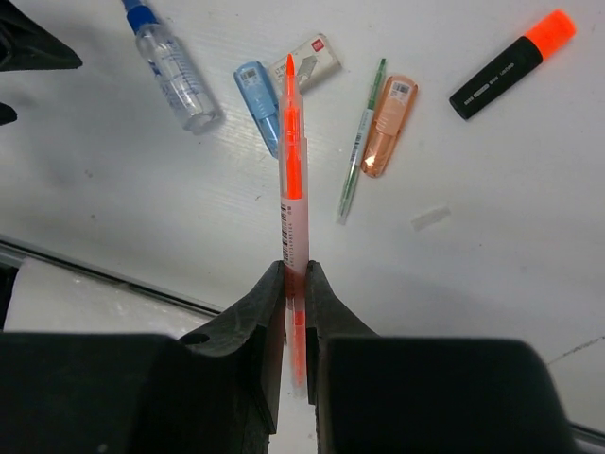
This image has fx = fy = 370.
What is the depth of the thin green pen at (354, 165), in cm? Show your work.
Real size ≈ 14.6 cm
Opposite edges: (339, 224), (382, 59)
Size in the image = √((382 − 339)² + (224 − 59)²) = 171 px
Depth = focal length × real size / size in the image = 370 × 14.6 / 171 = 31.6 cm
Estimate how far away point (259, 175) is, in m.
0.332
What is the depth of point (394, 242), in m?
0.328
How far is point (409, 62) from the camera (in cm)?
31.4
